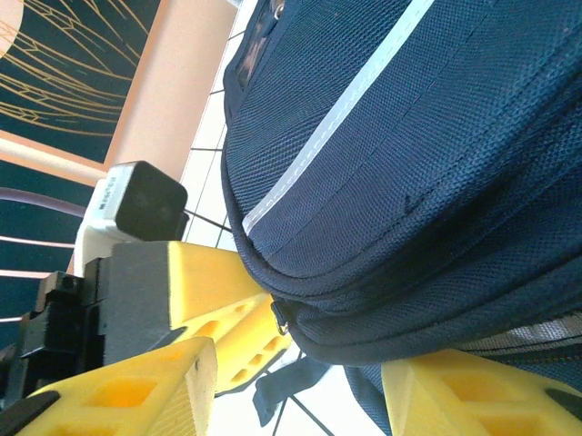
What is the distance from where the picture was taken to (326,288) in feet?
0.28

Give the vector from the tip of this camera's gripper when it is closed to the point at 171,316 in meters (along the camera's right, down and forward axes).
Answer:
(-0.042, -0.002, 0.028)

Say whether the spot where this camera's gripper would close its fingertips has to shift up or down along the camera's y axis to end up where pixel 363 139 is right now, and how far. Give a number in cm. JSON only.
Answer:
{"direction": "up", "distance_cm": 5.6}

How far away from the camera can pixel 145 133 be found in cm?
63.3

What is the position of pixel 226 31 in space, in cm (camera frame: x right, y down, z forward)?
(-12.0, -36.0, 67.3)

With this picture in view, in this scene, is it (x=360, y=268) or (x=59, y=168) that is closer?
(x=360, y=268)

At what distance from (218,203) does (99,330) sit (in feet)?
1.11

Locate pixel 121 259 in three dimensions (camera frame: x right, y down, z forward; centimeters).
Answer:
(-6.9, 1.5, 14.6)

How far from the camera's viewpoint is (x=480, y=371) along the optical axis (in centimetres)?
7.0

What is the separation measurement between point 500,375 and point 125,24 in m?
0.71

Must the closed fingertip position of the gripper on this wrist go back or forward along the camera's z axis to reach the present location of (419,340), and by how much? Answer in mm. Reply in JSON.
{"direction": "back", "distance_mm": 21}

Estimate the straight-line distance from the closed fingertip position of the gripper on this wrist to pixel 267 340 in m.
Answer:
0.07

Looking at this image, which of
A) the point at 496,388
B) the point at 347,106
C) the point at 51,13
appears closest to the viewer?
the point at 496,388

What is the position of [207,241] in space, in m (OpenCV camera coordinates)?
(-0.109, 0.025, 0.471)

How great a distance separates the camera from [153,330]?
123 mm

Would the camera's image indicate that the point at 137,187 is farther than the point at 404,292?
Yes

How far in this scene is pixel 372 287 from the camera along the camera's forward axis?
0.266 ft

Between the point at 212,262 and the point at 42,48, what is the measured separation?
601 millimetres

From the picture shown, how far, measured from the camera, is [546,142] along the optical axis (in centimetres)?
6.6

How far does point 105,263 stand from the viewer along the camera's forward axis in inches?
6.25

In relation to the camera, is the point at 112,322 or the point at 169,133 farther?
the point at 169,133

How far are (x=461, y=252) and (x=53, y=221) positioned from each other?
0.67 m

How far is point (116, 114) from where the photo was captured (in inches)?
23.96

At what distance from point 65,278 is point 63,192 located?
0.51m

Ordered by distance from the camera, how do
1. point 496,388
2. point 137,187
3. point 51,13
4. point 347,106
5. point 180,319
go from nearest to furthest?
point 496,388
point 347,106
point 180,319
point 137,187
point 51,13

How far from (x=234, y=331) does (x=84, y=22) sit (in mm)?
624

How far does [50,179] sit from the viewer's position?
573 millimetres
